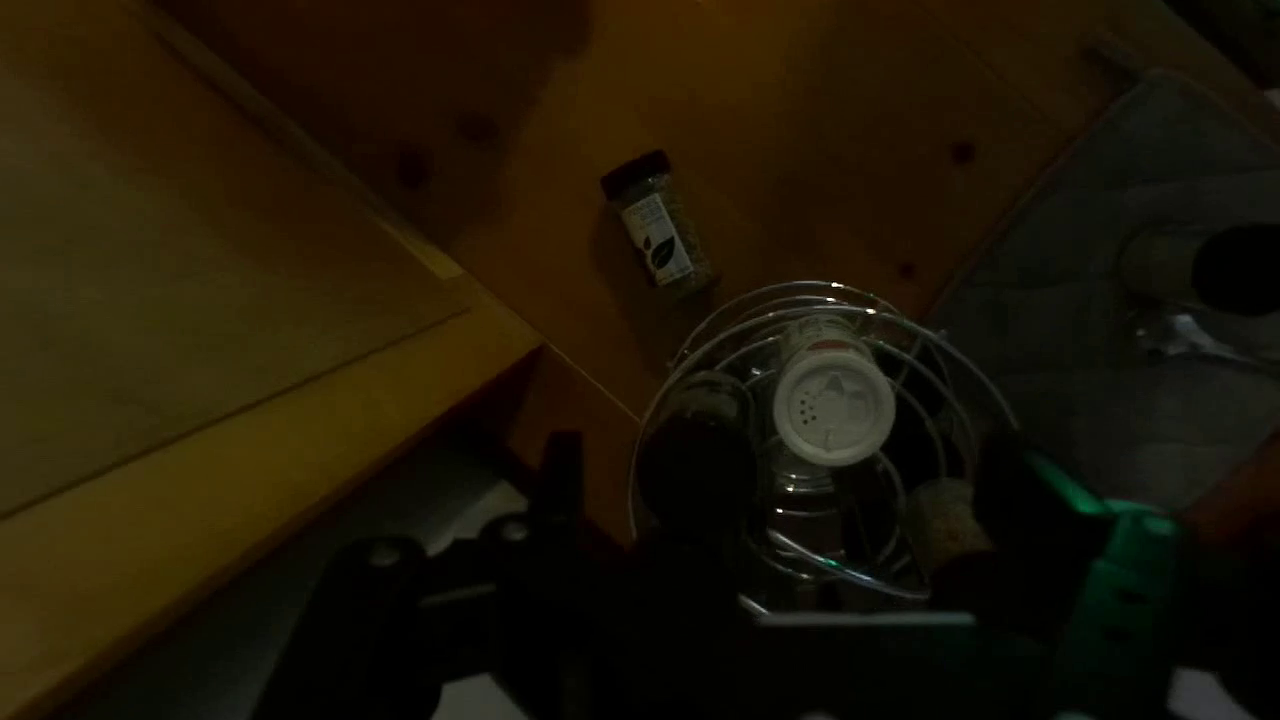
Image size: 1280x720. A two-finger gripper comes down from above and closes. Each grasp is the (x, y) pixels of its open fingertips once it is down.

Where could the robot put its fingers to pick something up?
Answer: [[623, 249], [705, 209]]

